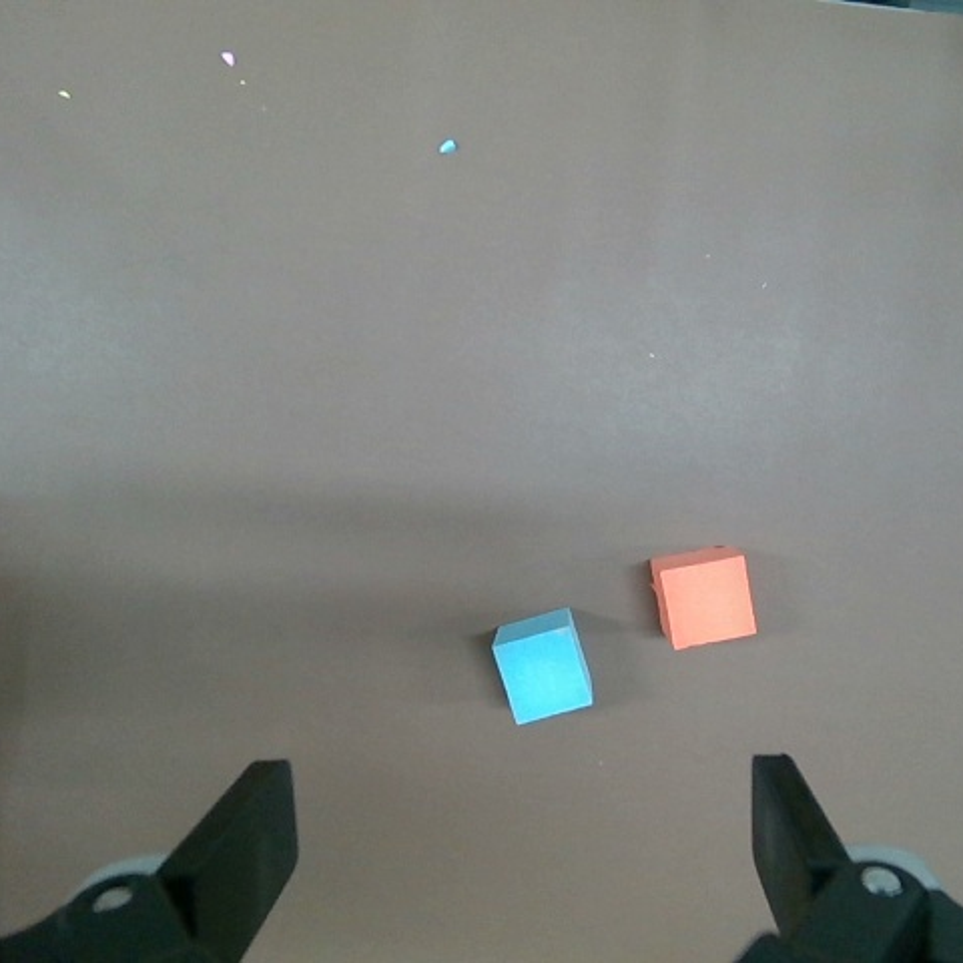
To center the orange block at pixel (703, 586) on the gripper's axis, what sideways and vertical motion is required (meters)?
It's 0.105 meters to the right and 0.059 meters down.
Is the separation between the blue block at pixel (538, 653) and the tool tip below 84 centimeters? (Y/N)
Y
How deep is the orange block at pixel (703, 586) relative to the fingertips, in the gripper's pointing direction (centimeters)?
The orange block at pixel (703, 586): 38.8 centimeters.
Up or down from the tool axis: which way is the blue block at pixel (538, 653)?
To aim directly at the blue block at pixel (538, 653), the end effector must shift, in its own frame, down.
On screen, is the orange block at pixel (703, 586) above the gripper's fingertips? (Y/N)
Y.
